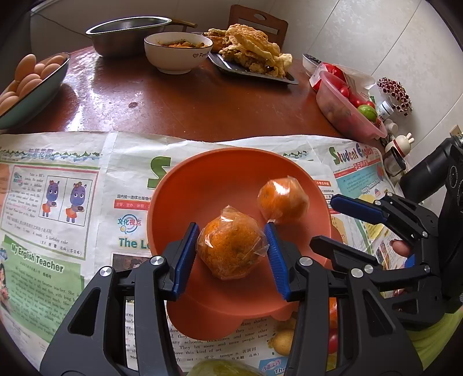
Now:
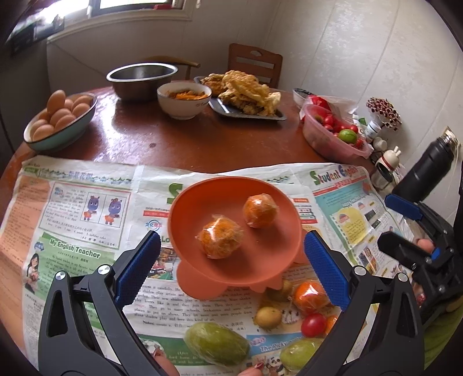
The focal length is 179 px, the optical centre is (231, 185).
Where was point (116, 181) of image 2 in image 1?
[80, 157]
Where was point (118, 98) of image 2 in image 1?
[99, 56]
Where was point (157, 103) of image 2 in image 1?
[145, 56]
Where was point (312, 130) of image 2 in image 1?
[331, 99]
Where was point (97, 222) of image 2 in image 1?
[57, 219]
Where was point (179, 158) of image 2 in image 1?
[167, 121]
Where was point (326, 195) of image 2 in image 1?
[346, 178]
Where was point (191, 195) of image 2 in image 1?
[185, 175]
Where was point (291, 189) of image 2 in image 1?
[311, 168]
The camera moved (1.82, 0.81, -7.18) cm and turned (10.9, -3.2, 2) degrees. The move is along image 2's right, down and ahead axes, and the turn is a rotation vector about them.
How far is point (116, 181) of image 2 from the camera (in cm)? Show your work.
Match in image 1: (80, 157)
Lens distortion: too large to triangulate
Depth ≈ 20.6 cm
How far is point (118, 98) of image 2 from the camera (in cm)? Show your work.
Match in image 1: (99, 56)
Lens distortion: too large to triangulate
Depth ≈ 36.6 cm
